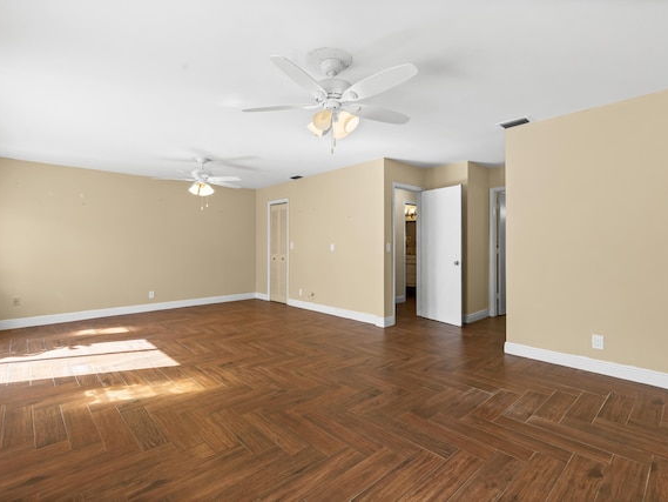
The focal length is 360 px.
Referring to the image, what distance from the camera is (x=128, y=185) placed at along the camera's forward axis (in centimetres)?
592

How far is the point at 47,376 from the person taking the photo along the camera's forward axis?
3109 mm

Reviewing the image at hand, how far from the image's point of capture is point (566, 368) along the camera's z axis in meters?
3.34

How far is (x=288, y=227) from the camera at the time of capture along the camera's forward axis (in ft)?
22.2

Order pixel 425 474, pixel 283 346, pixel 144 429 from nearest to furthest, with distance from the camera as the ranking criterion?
pixel 425 474, pixel 144 429, pixel 283 346

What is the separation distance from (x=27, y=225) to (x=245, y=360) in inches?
157

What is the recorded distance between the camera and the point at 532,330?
3633 mm

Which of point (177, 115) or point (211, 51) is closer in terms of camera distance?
point (211, 51)

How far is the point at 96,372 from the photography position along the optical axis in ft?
10.6

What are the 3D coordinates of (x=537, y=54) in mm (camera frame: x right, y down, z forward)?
(1277, -1234, 2325)

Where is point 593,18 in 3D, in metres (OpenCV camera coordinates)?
(1.38, -1.23, 1.97)

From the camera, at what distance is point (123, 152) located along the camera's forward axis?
15.1 ft

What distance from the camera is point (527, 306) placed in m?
3.66

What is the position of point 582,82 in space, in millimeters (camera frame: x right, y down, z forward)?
(1838, -1240, 2738)

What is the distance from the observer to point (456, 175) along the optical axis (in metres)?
5.33

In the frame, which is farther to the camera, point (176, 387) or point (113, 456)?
point (176, 387)

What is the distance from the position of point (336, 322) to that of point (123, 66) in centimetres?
392

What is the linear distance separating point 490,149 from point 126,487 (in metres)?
4.72

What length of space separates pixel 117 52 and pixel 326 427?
8.77 feet

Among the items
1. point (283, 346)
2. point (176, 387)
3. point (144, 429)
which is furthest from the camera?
point (283, 346)

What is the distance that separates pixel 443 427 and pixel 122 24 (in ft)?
9.80

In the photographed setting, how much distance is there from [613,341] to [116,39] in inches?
169

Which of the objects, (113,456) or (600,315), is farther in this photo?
(600,315)
